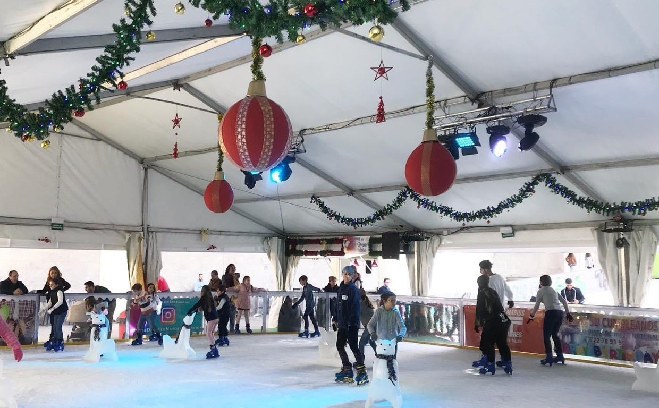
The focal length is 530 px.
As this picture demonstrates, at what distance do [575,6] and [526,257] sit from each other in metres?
17.1

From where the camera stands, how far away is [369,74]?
729 cm

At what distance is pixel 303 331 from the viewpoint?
448 inches

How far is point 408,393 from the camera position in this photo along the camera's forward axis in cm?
556

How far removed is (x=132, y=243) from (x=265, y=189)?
3379 millimetres

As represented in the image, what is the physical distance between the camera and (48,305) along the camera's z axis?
8.18m

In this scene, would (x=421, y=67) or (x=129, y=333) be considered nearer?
(x=421, y=67)

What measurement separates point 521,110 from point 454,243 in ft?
17.3

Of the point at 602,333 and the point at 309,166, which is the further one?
the point at 309,166

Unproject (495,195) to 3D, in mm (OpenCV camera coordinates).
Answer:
(3078, -153, 9859)

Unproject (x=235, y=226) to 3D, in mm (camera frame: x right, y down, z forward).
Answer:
(-2534, 596, 14328)

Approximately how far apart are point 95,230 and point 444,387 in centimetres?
908

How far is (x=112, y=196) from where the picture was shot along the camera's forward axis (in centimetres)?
1229

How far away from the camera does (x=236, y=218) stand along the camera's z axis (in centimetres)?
1434

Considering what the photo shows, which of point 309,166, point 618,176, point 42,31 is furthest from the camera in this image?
point 309,166

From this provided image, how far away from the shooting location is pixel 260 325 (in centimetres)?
1114

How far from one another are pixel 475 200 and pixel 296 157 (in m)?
3.57

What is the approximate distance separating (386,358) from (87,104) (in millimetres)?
3461

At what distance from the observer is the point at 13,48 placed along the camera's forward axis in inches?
195

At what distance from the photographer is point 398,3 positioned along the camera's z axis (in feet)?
18.6

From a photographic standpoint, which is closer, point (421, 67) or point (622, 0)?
point (622, 0)

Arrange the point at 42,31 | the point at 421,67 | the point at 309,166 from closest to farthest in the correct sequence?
1. the point at 42,31
2. the point at 421,67
3. the point at 309,166

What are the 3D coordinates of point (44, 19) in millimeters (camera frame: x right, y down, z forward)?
(-2497, -1615, 4652)
